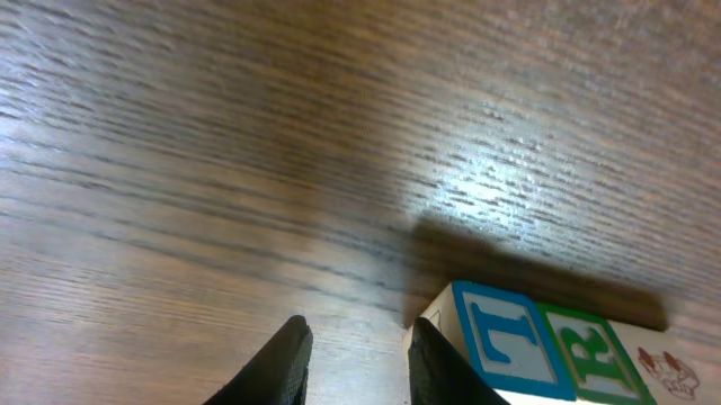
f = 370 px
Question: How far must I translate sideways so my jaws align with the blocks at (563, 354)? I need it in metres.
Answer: right: 0.055

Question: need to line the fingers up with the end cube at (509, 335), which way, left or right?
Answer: right

